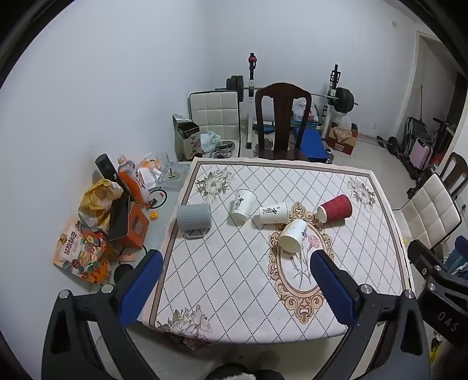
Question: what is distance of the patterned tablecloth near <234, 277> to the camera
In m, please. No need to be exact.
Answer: Approx. 0.47 m.

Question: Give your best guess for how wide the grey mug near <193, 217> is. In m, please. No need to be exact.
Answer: Approx. 0.10 m.

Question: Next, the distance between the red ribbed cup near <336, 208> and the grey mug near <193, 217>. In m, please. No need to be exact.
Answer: Approx. 0.45 m.

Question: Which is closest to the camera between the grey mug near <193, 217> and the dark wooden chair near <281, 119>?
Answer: The grey mug.

